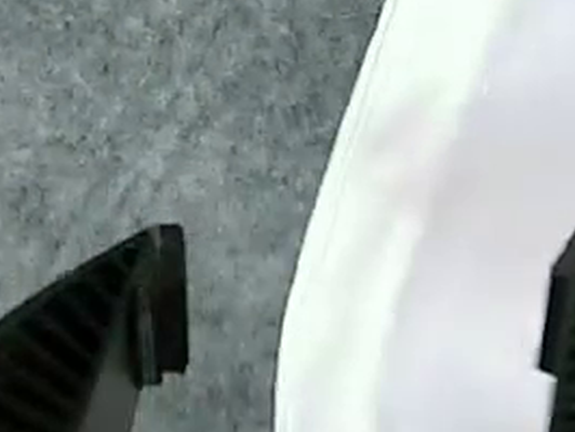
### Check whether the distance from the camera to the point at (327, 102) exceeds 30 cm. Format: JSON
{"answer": false}

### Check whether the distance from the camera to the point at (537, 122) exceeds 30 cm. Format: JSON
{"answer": false}

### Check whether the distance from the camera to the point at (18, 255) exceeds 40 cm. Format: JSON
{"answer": false}

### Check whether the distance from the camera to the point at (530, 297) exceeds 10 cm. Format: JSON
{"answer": true}

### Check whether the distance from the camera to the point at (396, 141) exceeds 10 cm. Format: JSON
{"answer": true}

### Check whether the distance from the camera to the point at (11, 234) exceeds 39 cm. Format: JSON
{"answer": false}

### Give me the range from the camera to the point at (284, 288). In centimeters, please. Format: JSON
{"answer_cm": 20}

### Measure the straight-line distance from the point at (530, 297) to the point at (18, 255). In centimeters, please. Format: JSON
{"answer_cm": 10}

